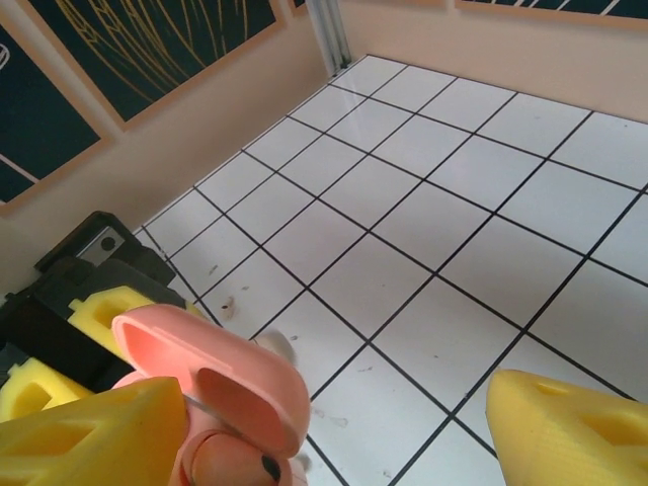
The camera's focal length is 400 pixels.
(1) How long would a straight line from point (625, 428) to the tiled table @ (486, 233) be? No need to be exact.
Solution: 0.38 m
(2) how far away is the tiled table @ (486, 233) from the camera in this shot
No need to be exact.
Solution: 0.43 m
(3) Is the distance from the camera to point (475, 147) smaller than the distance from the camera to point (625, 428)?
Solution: No
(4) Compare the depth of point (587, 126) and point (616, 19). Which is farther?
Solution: Point (587, 126)
